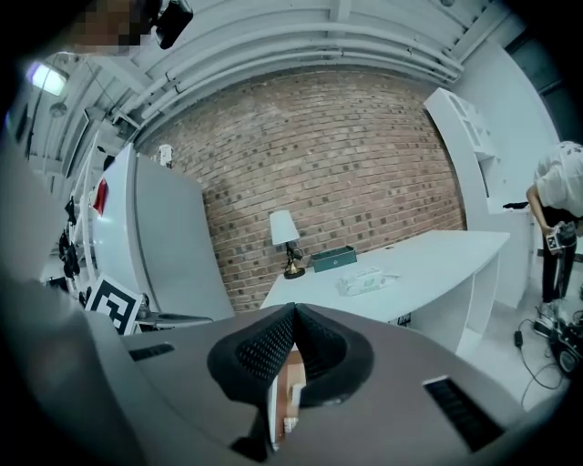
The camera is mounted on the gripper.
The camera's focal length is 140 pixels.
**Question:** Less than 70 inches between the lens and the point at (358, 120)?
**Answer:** Yes

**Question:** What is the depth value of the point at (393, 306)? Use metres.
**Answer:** About 0.312 metres

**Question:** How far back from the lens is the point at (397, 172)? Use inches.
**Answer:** About 34.9 inches

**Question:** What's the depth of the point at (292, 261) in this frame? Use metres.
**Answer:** About 0.841 metres

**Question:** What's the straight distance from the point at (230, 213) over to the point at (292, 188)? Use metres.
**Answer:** About 0.492 metres

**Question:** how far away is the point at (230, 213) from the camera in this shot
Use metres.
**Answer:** About 0.958 metres

